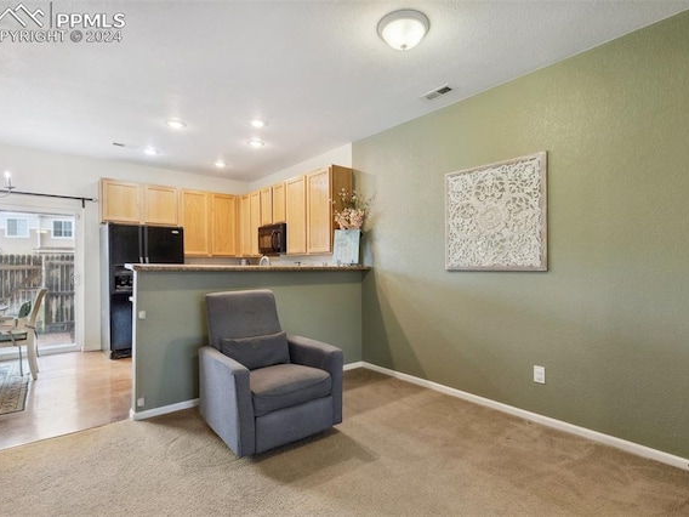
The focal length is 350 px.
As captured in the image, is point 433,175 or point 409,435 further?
point 433,175

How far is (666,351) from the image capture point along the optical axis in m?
2.10

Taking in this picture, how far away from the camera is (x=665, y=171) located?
211 cm

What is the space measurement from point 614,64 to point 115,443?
4.31 metres

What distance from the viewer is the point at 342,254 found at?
4.28 meters

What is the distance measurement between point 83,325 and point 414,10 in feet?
19.0

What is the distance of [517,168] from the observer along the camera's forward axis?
2.81 meters

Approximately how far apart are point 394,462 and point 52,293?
17.9ft

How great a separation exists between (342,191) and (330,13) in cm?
229

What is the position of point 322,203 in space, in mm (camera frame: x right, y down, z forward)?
(-269, -687, 4375)

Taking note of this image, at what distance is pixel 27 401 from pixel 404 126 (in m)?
4.47

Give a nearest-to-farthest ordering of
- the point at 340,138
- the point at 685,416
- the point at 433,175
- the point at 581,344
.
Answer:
the point at 685,416 → the point at 581,344 → the point at 433,175 → the point at 340,138

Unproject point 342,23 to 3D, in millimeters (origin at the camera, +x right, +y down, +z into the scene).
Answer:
(-6, -1479, 2210)

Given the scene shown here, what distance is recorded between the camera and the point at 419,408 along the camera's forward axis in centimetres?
302

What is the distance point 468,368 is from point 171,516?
2.44 meters

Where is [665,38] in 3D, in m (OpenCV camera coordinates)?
(2.01, -1.38, 2.09)

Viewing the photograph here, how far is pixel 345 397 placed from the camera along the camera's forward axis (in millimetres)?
3281

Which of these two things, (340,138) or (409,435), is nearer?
(409,435)

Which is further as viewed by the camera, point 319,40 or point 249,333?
point 249,333

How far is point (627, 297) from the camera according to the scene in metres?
2.26

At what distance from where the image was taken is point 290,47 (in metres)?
2.47

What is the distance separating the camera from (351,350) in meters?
4.20

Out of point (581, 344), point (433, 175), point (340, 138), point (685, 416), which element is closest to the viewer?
point (685, 416)
